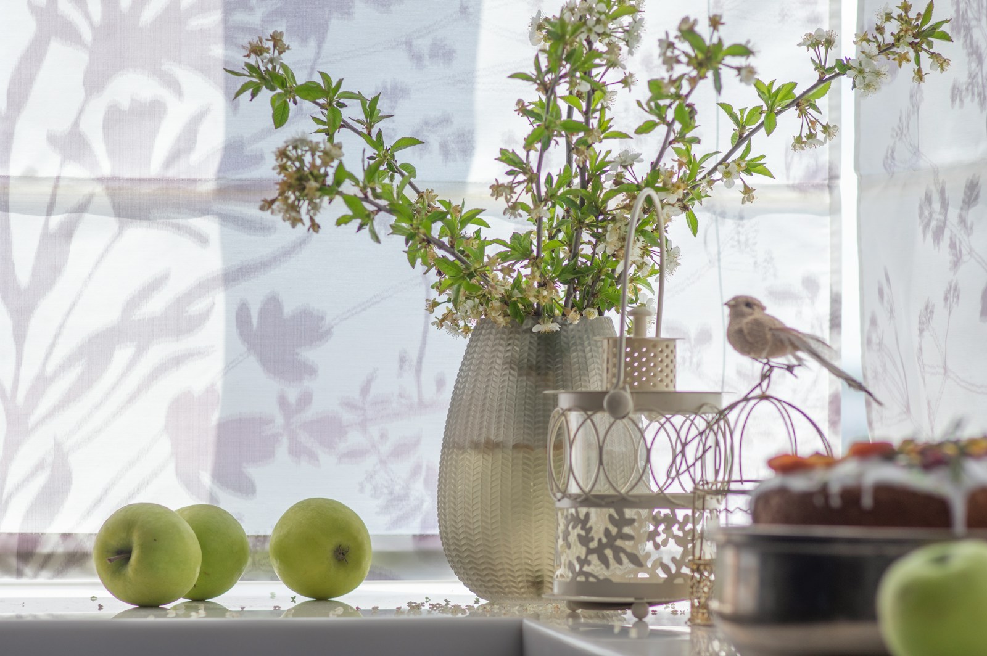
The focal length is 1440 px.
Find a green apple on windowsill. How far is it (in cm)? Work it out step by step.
Location: (146, 555)
Endpoints: (97, 534), (197, 577)
Span in the image = sqrt((197 - 97)**2 + (577 - 534)**2) = 109 px
Real span ~ 8.3 cm
Distance = focal length * real span / span in the image = 1440 * 8.3 / 109 = 109.7 cm
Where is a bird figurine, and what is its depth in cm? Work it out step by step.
Location: (777, 340)
Endpoints: (725, 304), (881, 404)
Span in the image = sqrt((881 - 725)**2 + (404 - 304)**2) = 185 px
Real span ~ 12.1 cm
Distance = focal length * real span / span in the image = 1440 * 12.1 / 185 = 94.2 cm
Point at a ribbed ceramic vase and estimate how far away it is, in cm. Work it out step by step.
Location: (509, 454)
Endpoints: (480, 596), (533, 322)
Span in the image = sqrt((533 - 480)**2 + (596 - 322)**2) = 279 px
Real span ~ 21.4 cm
Distance = focal length * real span / span in the image = 1440 * 21.4 / 279 = 110.5 cm
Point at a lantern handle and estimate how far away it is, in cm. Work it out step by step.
Location: (626, 269)
Endpoints: (622, 386), (651, 188)
Span in the image = sqrt((651 - 622)**2 + (386 - 188)**2) = 200 px
Real span ~ 13.6 cm
Distance = focal length * real span / span in the image = 1440 * 13.6 / 200 = 97.9 cm
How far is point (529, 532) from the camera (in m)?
1.081
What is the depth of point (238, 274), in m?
1.390
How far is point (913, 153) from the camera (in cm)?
131.3
